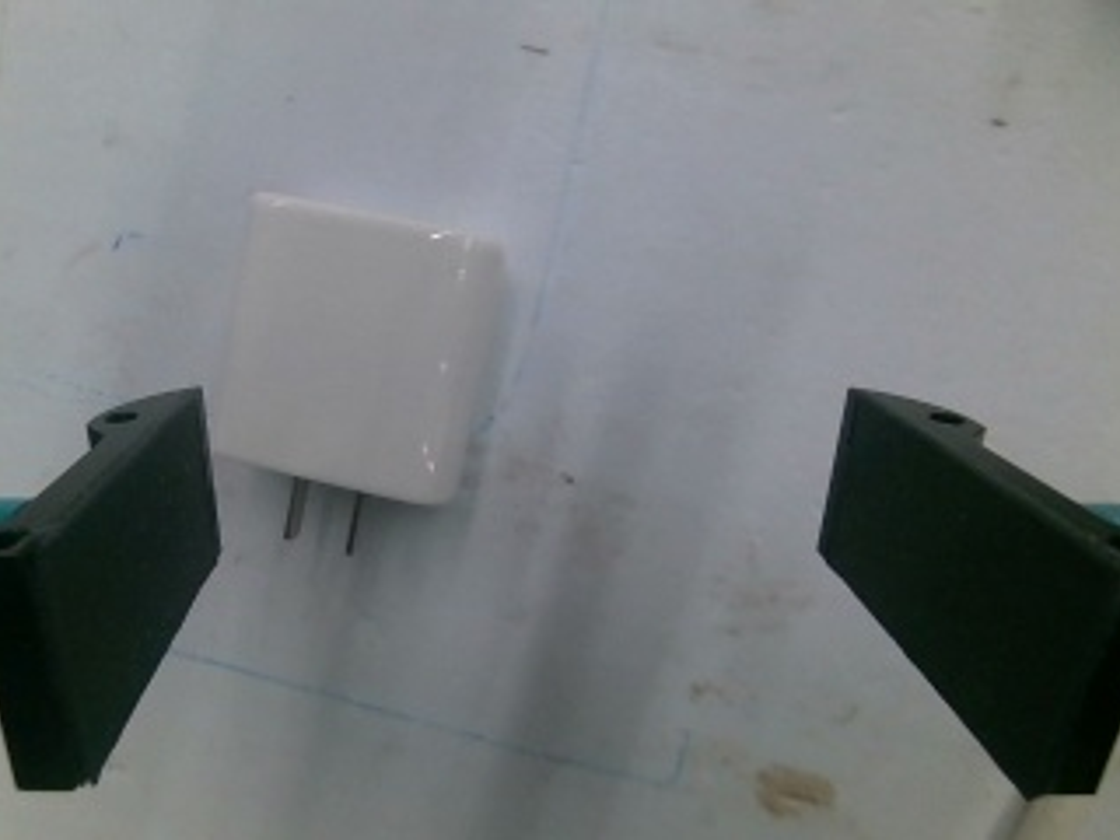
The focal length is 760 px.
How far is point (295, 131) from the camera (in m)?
0.158
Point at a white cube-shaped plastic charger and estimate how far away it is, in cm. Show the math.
Pixel: (372, 288)
Endpoints: (332, 482), (385, 218)
Size in the image = sqrt((385 - 332)^2 + (482 - 218)^2) = 269 px
True size ≈ 4.9 cm
Distance = focal length * true size / size in the image = 760 * 4.9 / 269 = 13.8 cm
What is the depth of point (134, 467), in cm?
8.5
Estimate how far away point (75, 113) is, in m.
0.164
